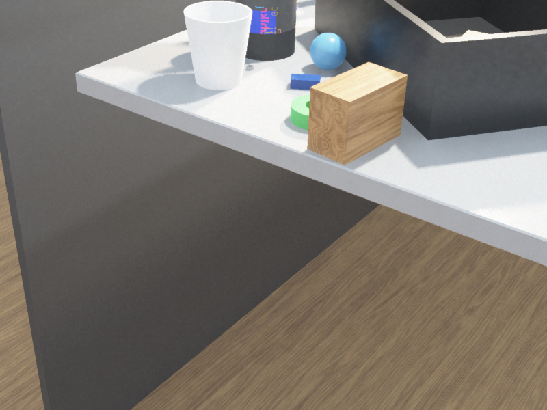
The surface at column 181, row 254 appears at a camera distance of 175 centimetres.
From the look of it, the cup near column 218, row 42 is 101 centimetres from the camera.
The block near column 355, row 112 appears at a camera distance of 86 centimetres.
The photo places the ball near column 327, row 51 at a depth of 109 centimetres.
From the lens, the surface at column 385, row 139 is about 93 centimetres away.
